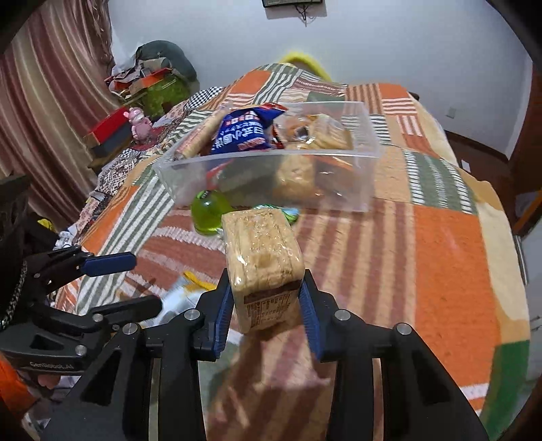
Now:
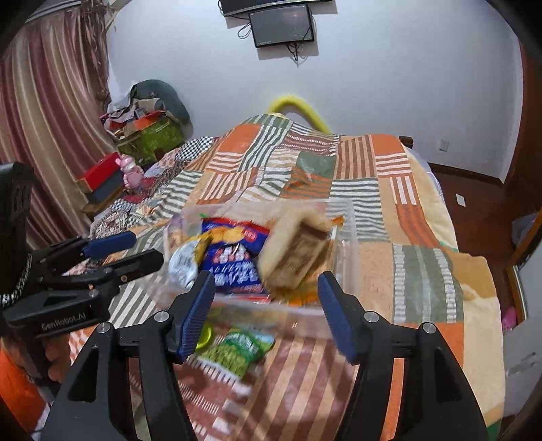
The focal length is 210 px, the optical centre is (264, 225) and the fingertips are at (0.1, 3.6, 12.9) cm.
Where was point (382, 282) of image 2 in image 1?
[397, 171]
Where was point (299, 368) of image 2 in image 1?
[326, 238]
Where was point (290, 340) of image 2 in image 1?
[314, 213]
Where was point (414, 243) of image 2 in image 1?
[423, 153]
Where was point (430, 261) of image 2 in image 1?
[439, 164]
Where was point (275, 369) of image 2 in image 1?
[302, 240]
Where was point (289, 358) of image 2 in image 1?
[315, 230]
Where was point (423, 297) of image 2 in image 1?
[436, 186]
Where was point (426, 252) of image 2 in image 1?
[435, 160]
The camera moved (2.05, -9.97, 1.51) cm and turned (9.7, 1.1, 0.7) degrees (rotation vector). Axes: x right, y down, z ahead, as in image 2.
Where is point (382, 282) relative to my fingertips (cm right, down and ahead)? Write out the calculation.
Same point in image 1: (397, 171)
Lens distortion: too large to triangulate
Estimated depth ~ 21.6 cm
Right of the camera ~ 14.2 cm
Down from the camera ~ 6.9 cm
From the fingertips = (right, down, depth) - fingertips = (14.2, 6.9, 21.6) - (0.1, 3.6, 12.9) = (14.1, 3.3, 8.7) cm
Is that point where the fingertips would close? no
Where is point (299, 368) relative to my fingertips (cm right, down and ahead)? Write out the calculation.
Same point in image 1: (326, 238)
Lens distortion: too large to triangulate
Estimated depth ~ 17.2 cm
Right of the camera ~ 3.5 cm
Down from the camera ~ 14.3 cm
From the fingertips = (right, down, depth) - fingertips = (3.5, 14.3, 17.2) - (0.1, 3.6, 12.9) = (3.4, 10.7, 4.3) cm
Is that point where the fingertips would close? no
